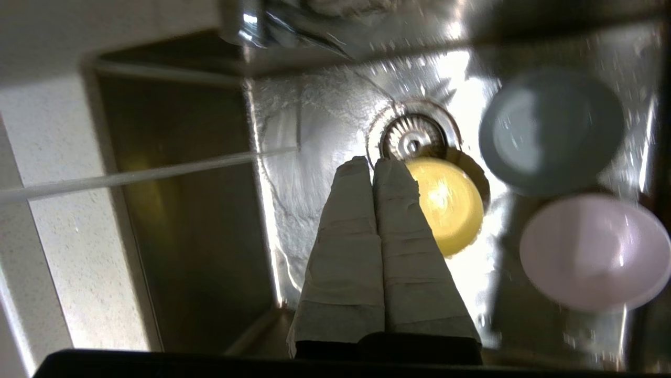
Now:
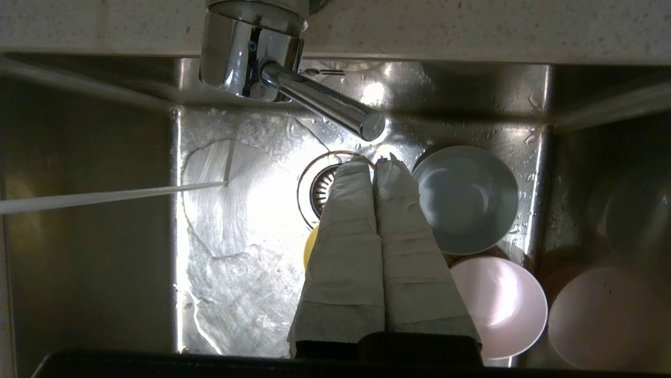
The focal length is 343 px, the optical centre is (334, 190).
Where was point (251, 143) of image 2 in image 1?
[316, 104]
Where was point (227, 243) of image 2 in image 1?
[307, 203]
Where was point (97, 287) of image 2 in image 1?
[203, 248]
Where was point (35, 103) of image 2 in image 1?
[129, 95]
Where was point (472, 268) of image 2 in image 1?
[569, 212]
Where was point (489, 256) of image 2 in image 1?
[591, 196]
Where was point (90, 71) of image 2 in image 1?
[163, 58]
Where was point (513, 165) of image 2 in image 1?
[620, 84]
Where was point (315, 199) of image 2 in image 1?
[385, 152]
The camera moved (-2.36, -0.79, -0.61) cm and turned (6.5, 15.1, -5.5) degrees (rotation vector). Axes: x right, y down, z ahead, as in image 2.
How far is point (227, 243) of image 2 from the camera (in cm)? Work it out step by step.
Match in image 1: (307, 203)
Lens distortion: small
Without the rotation = (307, 203) rotated by (-6.5, -15.1, 5.5) degrees = (208, 237)
Parallax in x = 208 − 227 = -19 px
Pixels from centre = 208 − 334 = -126 px
Depth = (focal length × move right − pixels from centre × move ahead) ÷ parallax = (343 × (-2.36) − (-126) × (-0.61)) ÷ (-19) = (-809.48 − 76.86) ÷ (-19) = -886.34 ÷ (-19) = 46.6 cm
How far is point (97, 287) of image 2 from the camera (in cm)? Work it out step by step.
Match in image 1: (203, 248)
Lens distortion: small
Without the rotation = (203, 248) rotated by (-6.5, -15.1, 5.5) degrees = (71, 282)
Parallax in x = 71 − 97 = -26 px
Pixels from centre = 71 − 334 = -263 px
Depth = (focal length × move right − pixels from centre × move ahead) ÷ parallax = (343 × (-2.36) − (-263) × (-0.61)) ÷ (-26) = (-809.48 − 160.43) ÷ (-26) = -969.91 ÷ (-26) = 37.3 cm
